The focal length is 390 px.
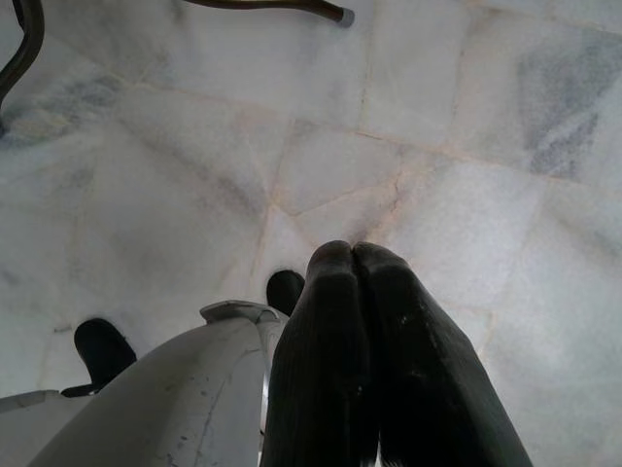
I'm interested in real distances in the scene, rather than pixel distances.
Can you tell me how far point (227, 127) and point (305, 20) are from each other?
0.226 meters

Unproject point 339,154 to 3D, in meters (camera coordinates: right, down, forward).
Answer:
(0.045, -0.123, 0.644)

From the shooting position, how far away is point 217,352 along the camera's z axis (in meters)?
0.193

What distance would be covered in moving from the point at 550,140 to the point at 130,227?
71.0 centimetres

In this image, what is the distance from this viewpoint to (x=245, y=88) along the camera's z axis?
26.12 inches

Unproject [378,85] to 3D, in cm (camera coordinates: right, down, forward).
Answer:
(11.0, -23.9, 64.8)

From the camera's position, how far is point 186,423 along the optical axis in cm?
13.9

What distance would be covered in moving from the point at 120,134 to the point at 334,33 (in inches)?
16.03

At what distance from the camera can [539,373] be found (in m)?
0.625

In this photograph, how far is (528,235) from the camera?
0.629m

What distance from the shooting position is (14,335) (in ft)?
2.151

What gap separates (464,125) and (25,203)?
0.756m

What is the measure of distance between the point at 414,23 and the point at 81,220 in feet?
2.148

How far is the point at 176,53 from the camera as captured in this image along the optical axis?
0.678 meters

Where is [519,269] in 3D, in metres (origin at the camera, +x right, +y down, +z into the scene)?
(0.334, 0.065, 0.628)

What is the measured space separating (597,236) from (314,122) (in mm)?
494

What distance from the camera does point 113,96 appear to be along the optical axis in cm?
67.9

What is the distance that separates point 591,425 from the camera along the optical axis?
2.037 ft
